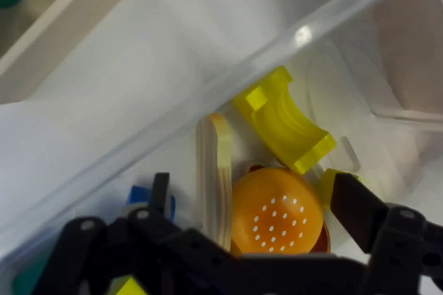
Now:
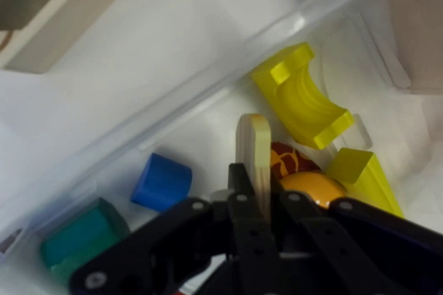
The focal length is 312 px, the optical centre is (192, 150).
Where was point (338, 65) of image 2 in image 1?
[322, 89]
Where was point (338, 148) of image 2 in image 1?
[324, 169]
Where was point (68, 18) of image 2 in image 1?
[42, 53]
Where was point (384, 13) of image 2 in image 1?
[366, 36]
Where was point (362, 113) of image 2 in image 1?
[348, 136]
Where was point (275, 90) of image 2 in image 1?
[254, 115]
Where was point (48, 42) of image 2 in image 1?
[23, 77]
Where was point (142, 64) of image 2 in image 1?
[123, 92]
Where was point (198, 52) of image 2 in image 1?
[179, 79]
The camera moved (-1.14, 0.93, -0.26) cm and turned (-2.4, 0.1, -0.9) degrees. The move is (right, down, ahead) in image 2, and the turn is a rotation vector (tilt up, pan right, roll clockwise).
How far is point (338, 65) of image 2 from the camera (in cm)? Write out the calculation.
In image 1: (322, 89)
Lens distortion: small
Without the rotation = (322, 89) rotated by (2.4, -0.1, 0.9) degrees = (324, 77)
Shift in x = 324 - 338 = -14 px
Pixels from centre = 324 - 192 = 132 px
Depth = (focal length * move right - pixels from centre * move ahead) / shift = (312 * (-1.14) - 132 * (-0.26)) / (-14) = (-355.68 - (-34.32)) / (-14) = -321.36 / (-14) = 23.0 cm
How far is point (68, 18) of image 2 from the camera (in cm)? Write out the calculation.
In image 1: (42, 53)
Lens distortion: small
Without the rotation = (42, 53) rotated by (2.4, -0.1, 0.9) degrees = (41, 36)
Shift in x = 41 - 68 = -27 px
Pixels from centre = 41 - 192 = -151 px
Depth = (focal length * move right - pixels from centre * move ahead) / shift = (312 * (-1.14) - (-151) * (-0.26)) / (-27) = (-355.68 - 39.26) / (-27) = -394.94 / (-27) = 14.6 cm
